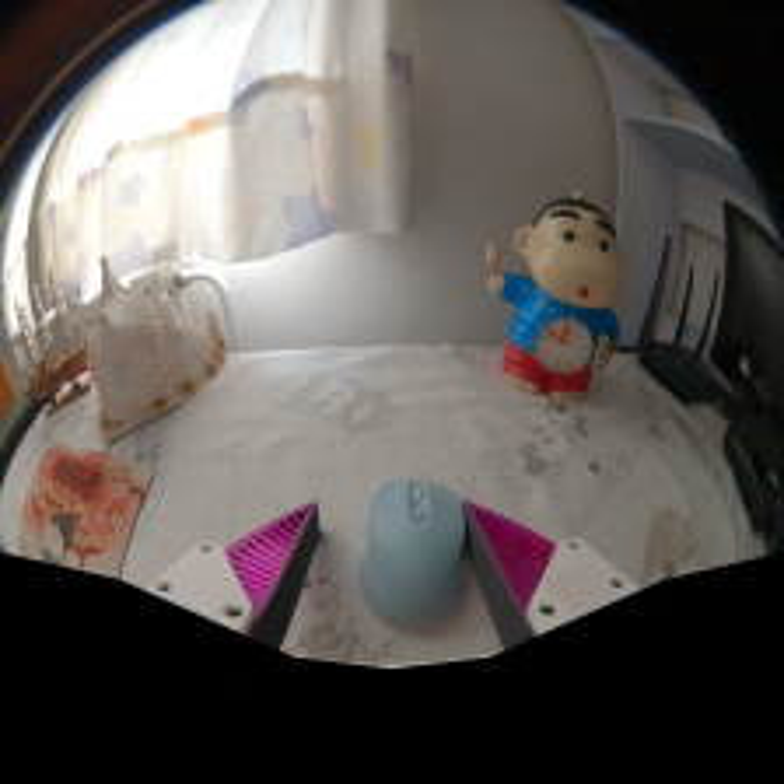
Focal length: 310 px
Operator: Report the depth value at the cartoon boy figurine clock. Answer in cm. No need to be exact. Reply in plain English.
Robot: Somewhere near 27cm.
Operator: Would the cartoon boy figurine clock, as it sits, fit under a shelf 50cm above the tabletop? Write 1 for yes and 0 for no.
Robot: 1
